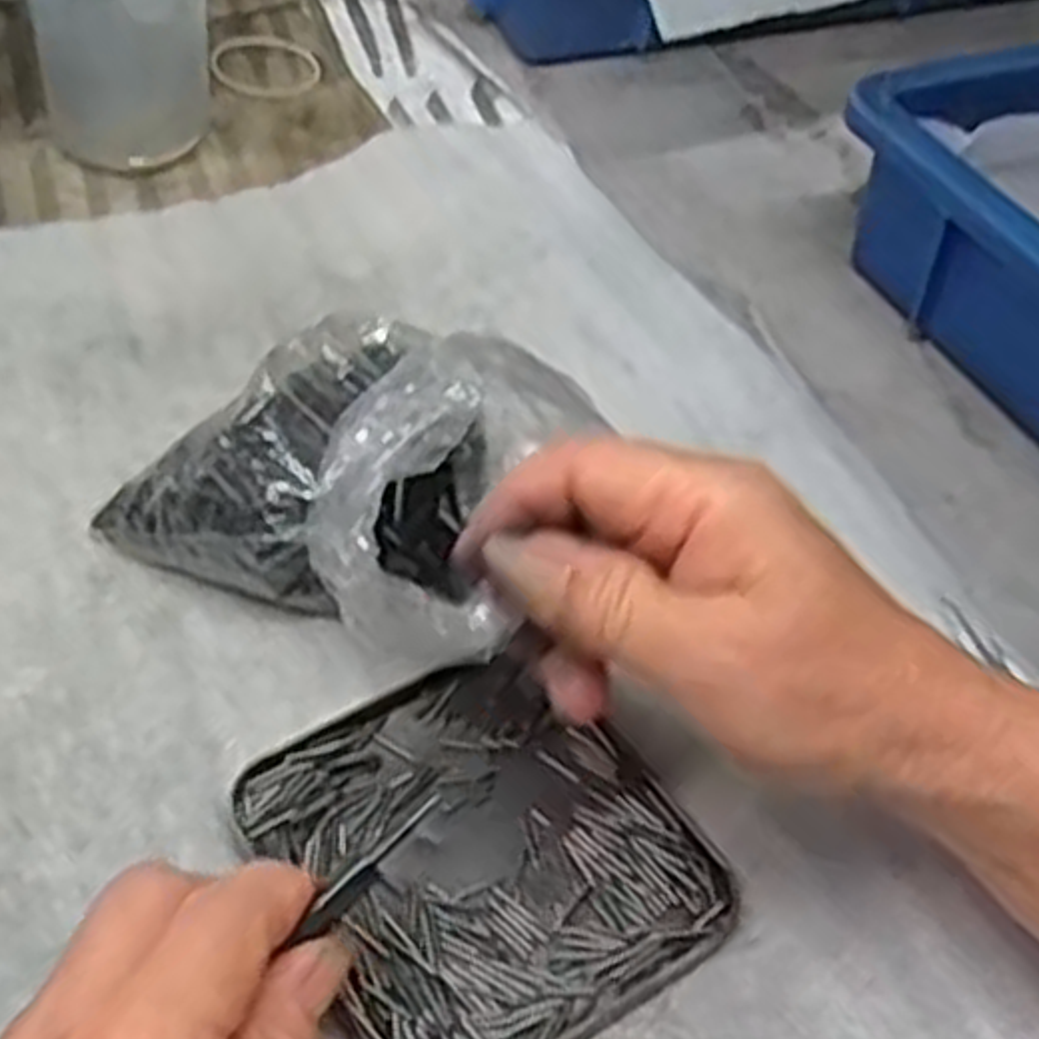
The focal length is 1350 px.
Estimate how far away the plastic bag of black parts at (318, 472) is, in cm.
39.5
